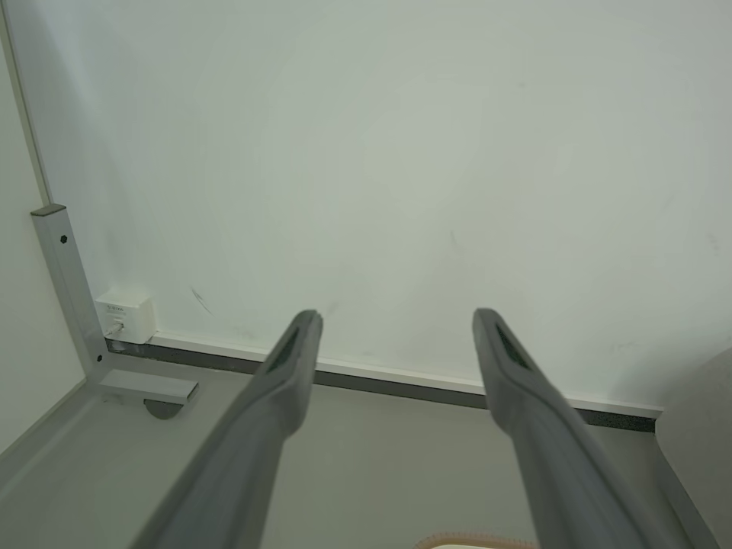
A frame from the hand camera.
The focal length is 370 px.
Which of these is closer to the viewer: the surface at x=82, y=495 or the surface at x=156, y=355? -> surface at x=82, y=495
The surface at x=361, y=107 and the surface at x=390, y=248: which one is nearer to the camera? -> surface at x=361, y=107
What's the depth of the surface at x=328, y=511 in this frame? Answer in cm. -> 57.0
How far does the camera sit from the surface at x=663, y=492? Answer in cm. -> 61.7
